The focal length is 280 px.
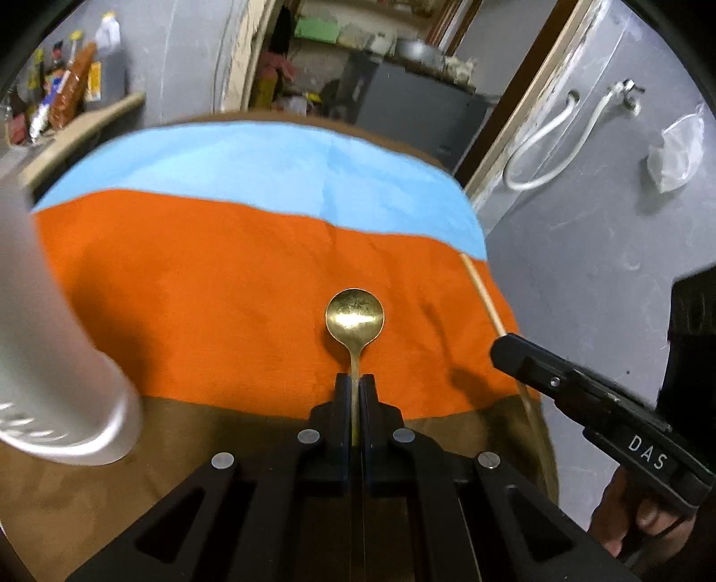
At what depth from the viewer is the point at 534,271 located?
65.7 centimetres

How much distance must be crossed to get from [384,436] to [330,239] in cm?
15.8

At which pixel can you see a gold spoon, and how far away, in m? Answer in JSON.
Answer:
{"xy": [355, 316], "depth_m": 0.151}

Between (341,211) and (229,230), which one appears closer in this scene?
(229,230)

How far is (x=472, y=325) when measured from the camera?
0.21m

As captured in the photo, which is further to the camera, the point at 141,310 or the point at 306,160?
the point at 306,160

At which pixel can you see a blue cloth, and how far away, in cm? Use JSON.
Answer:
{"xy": [269, 166], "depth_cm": 22.0}

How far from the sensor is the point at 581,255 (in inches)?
19.80

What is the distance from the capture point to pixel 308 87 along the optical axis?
1.26 m

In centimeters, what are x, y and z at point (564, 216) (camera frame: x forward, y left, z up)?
(54.5, -56.2, 25.6)

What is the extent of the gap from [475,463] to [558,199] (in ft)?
2.64

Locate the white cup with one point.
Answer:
(40, 349)

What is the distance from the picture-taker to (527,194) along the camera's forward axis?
0.67 m

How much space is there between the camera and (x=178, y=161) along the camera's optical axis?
186 millimetres

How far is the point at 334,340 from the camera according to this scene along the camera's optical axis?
0.16 metres

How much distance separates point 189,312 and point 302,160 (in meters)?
0.19

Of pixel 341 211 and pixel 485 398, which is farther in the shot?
pixel 341 211

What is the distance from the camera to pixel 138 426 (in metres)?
0.09

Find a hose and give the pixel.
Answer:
(583, 152)

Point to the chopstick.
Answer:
[483,291]

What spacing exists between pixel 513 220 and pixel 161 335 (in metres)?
0.91

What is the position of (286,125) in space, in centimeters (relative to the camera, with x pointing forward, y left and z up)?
(26.5, 8.0, 22.1)

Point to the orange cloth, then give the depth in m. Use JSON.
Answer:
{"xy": [202, 291], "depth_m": 0.145}
